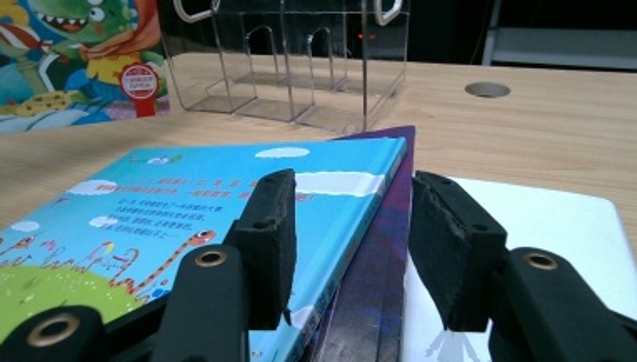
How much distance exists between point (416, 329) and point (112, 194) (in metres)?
0.238

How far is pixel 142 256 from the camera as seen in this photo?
0.190 m

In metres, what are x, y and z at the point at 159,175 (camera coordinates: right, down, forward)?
(-0.121, -0.004, 0.278)

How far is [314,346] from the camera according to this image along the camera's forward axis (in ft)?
0.417

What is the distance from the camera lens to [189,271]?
66 millimetres

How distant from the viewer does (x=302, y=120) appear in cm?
39.2

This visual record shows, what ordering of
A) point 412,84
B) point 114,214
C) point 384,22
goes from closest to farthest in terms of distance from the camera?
point 114,214 → point 384,22 → point 412,84

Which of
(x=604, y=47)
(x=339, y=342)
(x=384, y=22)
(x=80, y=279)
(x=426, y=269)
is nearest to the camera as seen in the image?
(x=426, y=269)

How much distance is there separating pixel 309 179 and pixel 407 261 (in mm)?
79

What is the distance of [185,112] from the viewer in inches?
17.56

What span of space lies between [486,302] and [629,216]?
22.8 cm

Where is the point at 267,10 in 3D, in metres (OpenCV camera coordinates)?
(-0.050, -0.167, 0.359)

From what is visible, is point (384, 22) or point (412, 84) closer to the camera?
point (384, 22)

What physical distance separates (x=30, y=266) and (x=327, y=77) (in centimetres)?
38.2

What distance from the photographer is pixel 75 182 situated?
333mm

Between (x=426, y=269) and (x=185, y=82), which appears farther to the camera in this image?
(x=185, y=82)

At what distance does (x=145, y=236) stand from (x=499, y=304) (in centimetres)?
19.1

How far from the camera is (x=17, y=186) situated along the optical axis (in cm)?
33.8

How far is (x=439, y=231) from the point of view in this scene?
8.4 centimetres

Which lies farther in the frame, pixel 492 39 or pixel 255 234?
pixel 492 39

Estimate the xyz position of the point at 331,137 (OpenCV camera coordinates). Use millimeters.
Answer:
(12, -42, 357)

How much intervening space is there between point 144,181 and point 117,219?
5.0cm

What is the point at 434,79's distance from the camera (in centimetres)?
46.4
